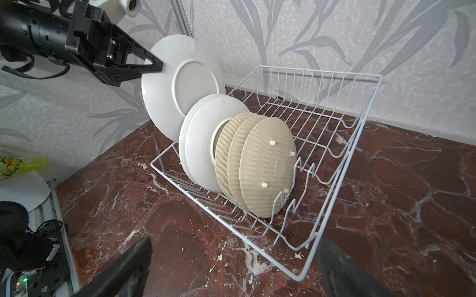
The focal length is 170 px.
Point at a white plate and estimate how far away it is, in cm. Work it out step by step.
Position in the image: (189, 78)
Opposite edges: (148, 112), (207, 50)
Apparent span = sqrt((207 - 148)^2 + (112 - 50)^2) = 86 px
Real span ≈ 16.8 cm
Distance from the camera = focal length * real span / apparent span = 170 * 16.8 / 86 = 33.2 cm
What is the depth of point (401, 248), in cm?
27.3
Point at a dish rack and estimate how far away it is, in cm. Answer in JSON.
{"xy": [321, 101], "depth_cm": 55.6}
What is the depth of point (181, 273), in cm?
31.9
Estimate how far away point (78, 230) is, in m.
0.435
